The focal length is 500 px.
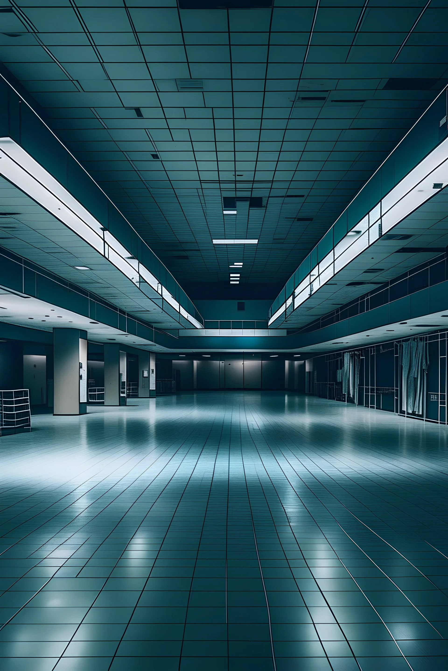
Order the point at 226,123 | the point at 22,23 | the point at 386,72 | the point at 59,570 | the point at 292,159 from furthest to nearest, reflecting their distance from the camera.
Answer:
1. the point at 292,159
2. the point at 226,123
3. the point at 386,72
4. the point at 22,23
5. the point at 59,570

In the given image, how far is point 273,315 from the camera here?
29.1 m

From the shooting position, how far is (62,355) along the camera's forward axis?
64.1 feet

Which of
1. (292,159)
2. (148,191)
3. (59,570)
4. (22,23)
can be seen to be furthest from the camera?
(148,191)

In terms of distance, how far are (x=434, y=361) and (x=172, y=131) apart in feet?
41.4

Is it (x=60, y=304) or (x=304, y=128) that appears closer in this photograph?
(x=304, y=128)

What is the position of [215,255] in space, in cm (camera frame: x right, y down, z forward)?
(-35, -334, 2092)

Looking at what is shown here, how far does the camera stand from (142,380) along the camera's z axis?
35.4 metres

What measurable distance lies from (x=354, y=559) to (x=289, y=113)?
22.0 ft

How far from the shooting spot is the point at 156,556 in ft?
14.4

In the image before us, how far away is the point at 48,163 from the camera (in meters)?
6.96

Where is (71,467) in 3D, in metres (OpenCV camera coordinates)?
(-2.68, 2.31, 8.80)

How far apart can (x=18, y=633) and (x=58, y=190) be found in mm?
5985

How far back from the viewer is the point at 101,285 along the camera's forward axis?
14633 mm

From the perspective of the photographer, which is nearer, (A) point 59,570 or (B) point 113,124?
(A) point 59,570

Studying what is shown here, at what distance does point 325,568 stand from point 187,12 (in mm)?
5953

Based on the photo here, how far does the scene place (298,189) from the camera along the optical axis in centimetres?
1183

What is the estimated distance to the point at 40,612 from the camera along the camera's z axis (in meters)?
3.35

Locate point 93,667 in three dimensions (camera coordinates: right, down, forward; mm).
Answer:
(-708, 1807, 2727)

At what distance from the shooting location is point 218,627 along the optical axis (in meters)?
3.15

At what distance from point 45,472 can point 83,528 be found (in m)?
3.45

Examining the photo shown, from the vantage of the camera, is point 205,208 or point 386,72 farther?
point 205,208

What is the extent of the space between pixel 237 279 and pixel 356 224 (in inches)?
668
